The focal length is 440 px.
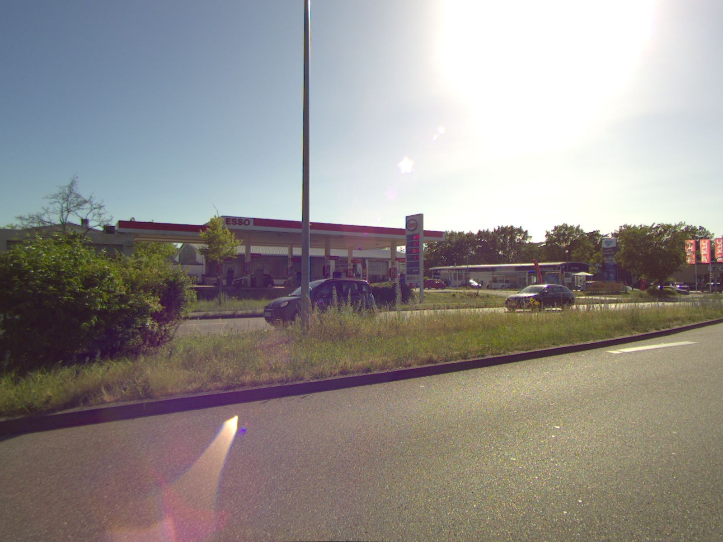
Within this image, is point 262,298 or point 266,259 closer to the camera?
point 262,298

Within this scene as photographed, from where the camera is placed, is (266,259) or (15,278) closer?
(15,278)

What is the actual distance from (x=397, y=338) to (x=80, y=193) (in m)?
20.9

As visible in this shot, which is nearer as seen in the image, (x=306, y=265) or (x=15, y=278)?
(x=15, y=278)

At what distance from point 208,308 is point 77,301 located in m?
16.4

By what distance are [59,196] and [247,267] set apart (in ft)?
55.9

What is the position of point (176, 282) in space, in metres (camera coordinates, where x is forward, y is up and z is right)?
(7.17, -0.19, -3.06)

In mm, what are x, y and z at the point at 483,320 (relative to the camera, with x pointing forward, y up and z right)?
(10652, -1116, 2850)

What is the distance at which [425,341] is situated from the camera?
7745mm

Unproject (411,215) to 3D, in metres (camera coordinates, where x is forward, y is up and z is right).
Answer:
(34.13, 4.06, 3.76)

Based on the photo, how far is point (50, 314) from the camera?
17.6 ft

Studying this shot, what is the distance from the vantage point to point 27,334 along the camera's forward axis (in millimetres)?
4977

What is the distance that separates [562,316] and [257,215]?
28.3 meters

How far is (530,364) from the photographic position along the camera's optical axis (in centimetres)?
738

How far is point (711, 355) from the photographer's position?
28.4ft

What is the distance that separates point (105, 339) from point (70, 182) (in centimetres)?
2000

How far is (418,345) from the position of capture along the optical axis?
298 inches

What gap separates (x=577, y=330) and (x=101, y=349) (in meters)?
9.64

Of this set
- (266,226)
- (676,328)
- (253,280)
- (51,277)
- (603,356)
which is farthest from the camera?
(253,280)

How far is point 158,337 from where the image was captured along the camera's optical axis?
6.46 m

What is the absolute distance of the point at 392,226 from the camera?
43.0 m

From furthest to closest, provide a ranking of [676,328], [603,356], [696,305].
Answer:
[696,305] → [676,328] → [603,356]

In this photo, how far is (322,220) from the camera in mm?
38793
